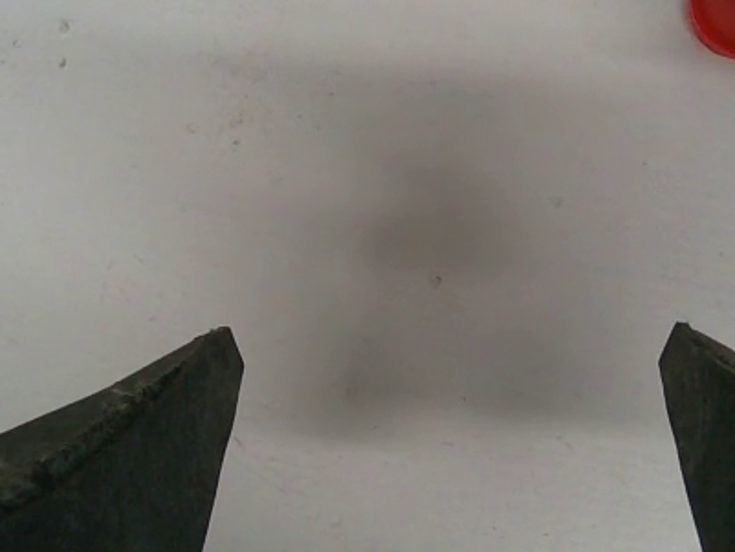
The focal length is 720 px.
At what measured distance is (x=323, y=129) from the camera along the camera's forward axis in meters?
0.236

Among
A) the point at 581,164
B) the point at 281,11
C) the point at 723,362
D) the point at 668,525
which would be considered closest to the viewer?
the point at 723,362

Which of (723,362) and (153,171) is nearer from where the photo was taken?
(723,362)

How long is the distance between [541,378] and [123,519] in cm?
14.4

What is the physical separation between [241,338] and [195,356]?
0.101 meters

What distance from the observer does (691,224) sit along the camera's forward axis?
217 mm

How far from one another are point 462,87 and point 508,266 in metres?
0.062

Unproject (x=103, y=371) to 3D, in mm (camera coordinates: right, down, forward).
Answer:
(-81, 29, 227)

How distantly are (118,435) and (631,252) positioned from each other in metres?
0.170

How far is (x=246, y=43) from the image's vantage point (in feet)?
0.803

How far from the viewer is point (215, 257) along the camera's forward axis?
0.757 feet

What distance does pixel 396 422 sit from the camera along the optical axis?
21.5 centimetres

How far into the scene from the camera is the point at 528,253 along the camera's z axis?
0.725 ft

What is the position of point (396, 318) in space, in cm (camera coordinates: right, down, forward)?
(0.9, 1.3, 22.1)

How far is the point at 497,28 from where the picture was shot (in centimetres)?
23.7

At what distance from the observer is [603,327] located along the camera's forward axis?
21.4 cm

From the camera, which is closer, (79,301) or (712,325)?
(712,325)

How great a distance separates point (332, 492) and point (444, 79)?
0.135 m

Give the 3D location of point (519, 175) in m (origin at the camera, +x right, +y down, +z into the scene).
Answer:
(0.049, -0.032, 0.226)

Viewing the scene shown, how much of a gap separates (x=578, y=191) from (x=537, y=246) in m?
0.022

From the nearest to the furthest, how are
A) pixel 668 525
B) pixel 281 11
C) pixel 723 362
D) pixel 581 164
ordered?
pixel 723 362
pixel 668 525
pixel 581 164
pixel 281 11

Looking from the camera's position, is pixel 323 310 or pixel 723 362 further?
pixel 323 310

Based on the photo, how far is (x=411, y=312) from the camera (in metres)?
0.221
